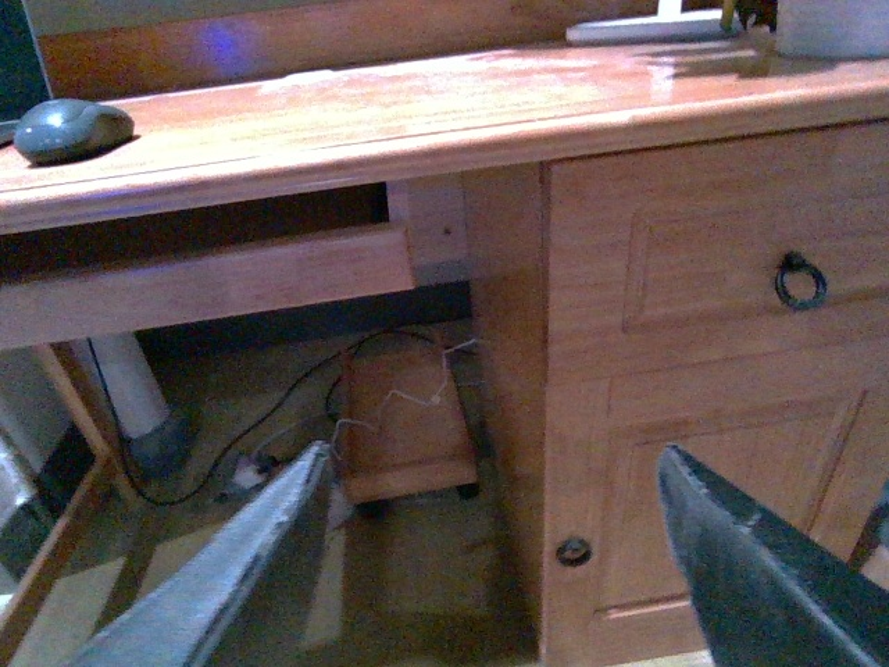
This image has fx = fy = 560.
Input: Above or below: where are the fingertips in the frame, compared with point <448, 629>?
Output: Above.
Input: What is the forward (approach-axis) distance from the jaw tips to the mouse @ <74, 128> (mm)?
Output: 338 mm.
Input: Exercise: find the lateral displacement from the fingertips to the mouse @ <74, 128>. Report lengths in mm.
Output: Left 274 mm.
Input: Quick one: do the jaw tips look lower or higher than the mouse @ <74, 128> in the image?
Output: Lower.
